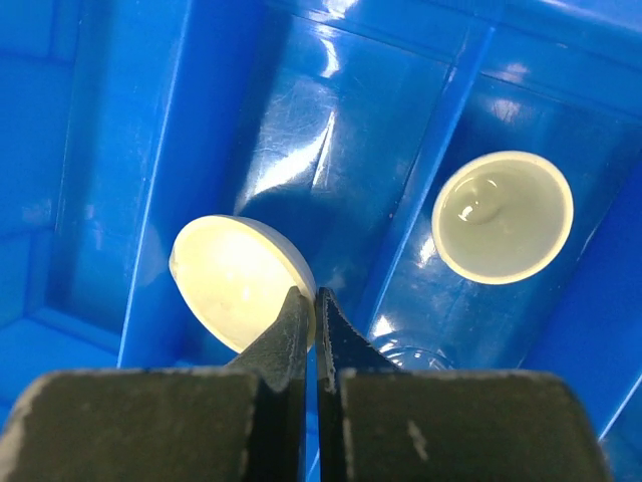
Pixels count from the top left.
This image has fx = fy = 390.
How many cm is the tiny white cup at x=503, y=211 from the camera along each axis? The axes are x right, y down, z forward; give signed x, y, z.
Answer:
(7.4, -1.2, 15.7)
